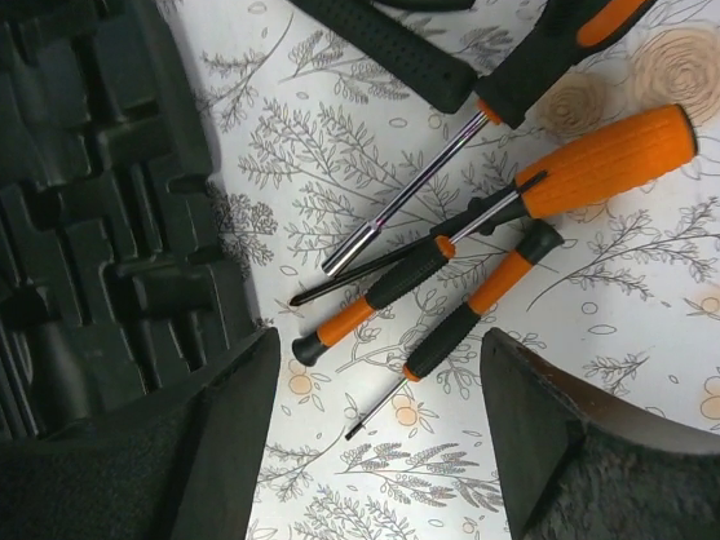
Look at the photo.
Q: Sliding the orange-and-black screwdriver @ (630, 153) straight sideways out of the frame, which way is the shorter trip, left or right?
A: right
Q: On a round trip from its current spot to the orange-and-black screwdriver @ (630, 153) and back, does the gripper's outbound leg head left in the camera view?
A: no
